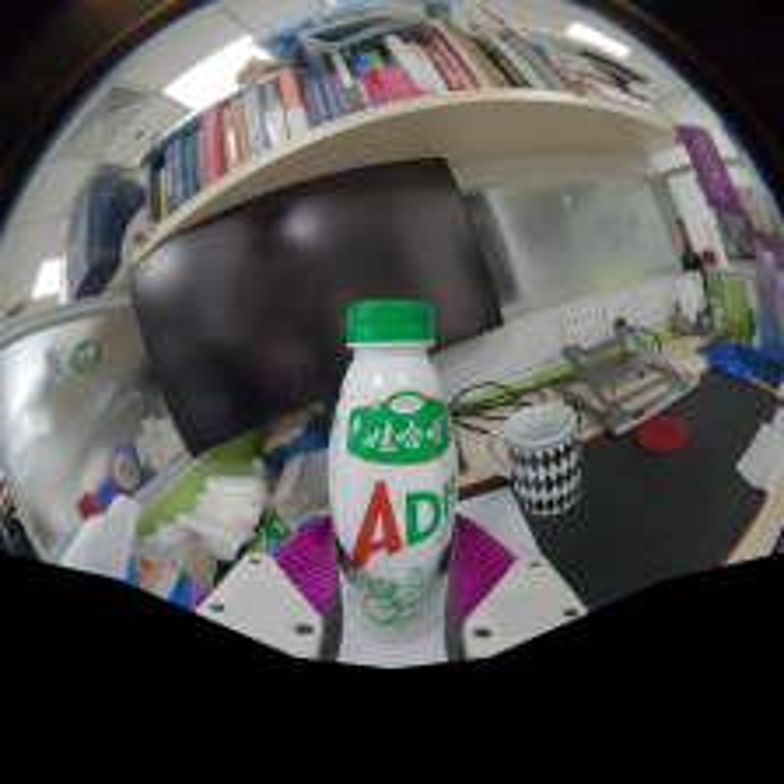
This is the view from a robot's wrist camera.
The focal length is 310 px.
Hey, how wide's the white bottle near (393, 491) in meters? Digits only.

0.045

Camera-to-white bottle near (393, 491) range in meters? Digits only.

0.098

